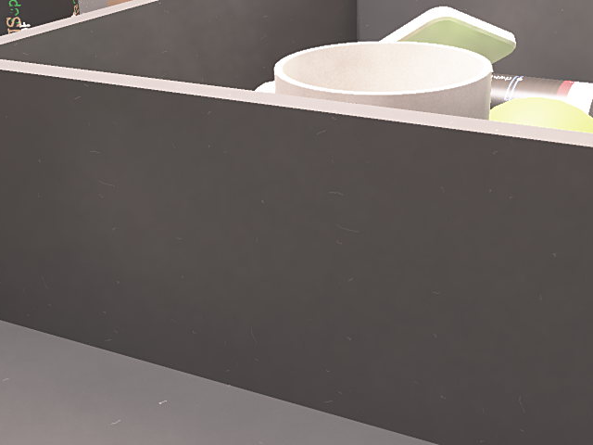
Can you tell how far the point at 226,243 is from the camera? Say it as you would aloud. Thirty-seven centimetres
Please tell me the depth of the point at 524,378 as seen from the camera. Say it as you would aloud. Thirty-three centimetres
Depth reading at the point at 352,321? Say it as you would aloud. Thirty-six centimetres
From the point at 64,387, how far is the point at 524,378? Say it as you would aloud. Nineteen centimetres
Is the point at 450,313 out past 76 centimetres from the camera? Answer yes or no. No
